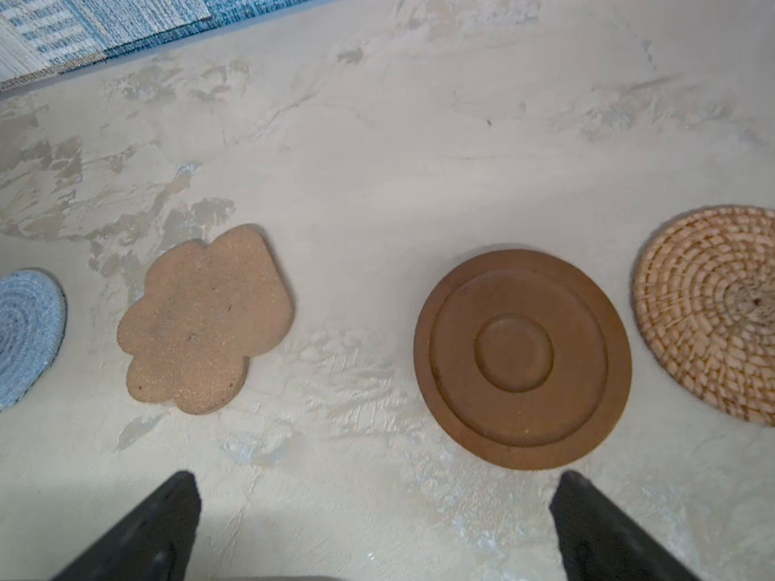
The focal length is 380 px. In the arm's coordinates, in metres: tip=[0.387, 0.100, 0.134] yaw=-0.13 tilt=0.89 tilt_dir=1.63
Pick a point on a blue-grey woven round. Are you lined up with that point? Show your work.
Blue-grey woven round: pixel (3, 343)
Going straight down, the gripper lands at: (422, 476)
Offset right in the image ≈ -0.308 m
Offset up in the image ≈ 0.083 m
Image right, in the arm's axes = (cos(yaw), sin(yaw)) = (cos(-0.13), sin(-0.13)) = (0.992, -0.130)
Image up, in the arm's axes = (-sin(yaw), cos(yaw)) = (0.130, 0.992)
Move = offset right × image right + offset up × image up = -0.308 × (0.992, -0.130) + 0.083 × (0.130, 0.992) = (-0.295, 0.122) m
Target = tip + move = (0.387, 0.100) + (-0.295, 0.122) = (0.092, 0.222) m
Length of the move = √((-0.295)² + 0.122²) = 0.319 m
Lined up (within 0.02 m)? 0.319 ≥ 0.02, so no
